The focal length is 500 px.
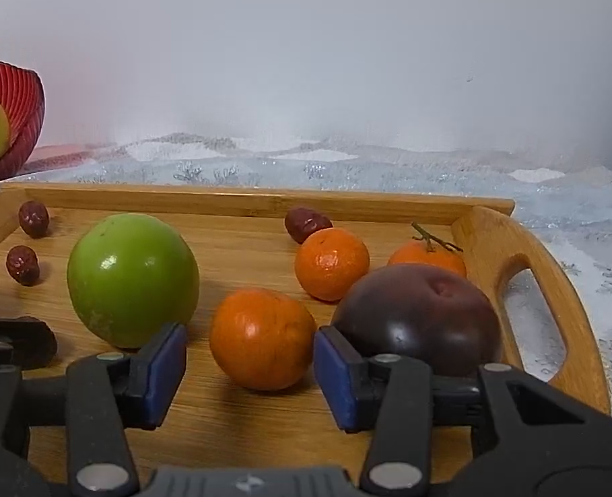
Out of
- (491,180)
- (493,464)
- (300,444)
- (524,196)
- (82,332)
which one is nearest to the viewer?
(493,464)

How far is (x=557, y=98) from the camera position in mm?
550

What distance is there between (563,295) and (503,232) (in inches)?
2.85

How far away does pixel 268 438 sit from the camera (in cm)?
17.2

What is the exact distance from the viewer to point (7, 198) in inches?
12.65

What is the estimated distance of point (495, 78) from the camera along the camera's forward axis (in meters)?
0.550

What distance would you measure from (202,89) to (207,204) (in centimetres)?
32.3

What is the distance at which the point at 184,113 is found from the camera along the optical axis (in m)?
0.612

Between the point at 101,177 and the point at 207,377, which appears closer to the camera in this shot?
the point at 207,377

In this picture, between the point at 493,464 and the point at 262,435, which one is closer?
the point at 493,464

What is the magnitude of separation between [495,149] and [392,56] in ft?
0.564

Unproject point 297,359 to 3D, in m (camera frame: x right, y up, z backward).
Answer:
(-0.002, -0.040, -0.177)

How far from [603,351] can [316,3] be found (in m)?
0.481

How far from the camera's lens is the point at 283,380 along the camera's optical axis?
17.8 cm

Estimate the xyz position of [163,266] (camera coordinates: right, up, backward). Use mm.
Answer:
(-56, -7, -194)

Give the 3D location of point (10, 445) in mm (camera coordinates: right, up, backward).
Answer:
(-45, -32, -65)

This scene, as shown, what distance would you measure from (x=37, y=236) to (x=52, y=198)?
50mm

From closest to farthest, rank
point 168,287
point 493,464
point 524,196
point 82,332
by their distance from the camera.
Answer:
1. point 493,464
2. point 168,287
3. point 82,332
4. point 524,196

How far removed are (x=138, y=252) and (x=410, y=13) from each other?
47.1 cm

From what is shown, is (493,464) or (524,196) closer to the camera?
(493,464)

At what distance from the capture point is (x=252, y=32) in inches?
21.89

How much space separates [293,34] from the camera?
55.3 cm

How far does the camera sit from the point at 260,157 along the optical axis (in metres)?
0.522
